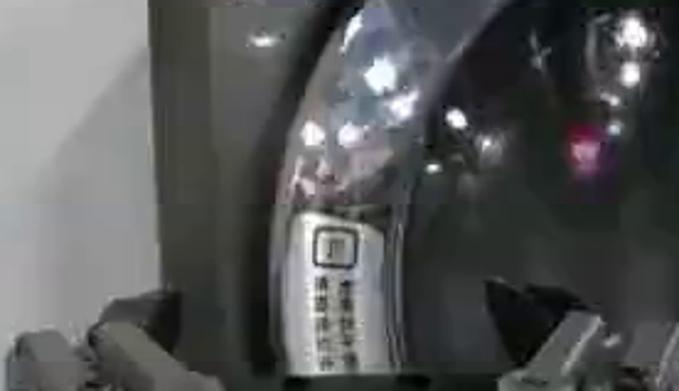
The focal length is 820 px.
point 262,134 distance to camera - 49 cm.
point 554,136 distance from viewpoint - 53 cm.
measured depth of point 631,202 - 53 cm.
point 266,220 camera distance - 49 cm.
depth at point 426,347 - 50 cm.
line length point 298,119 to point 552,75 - 17 cm.
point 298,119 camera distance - 49 cm.
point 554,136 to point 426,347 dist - 16 cm.
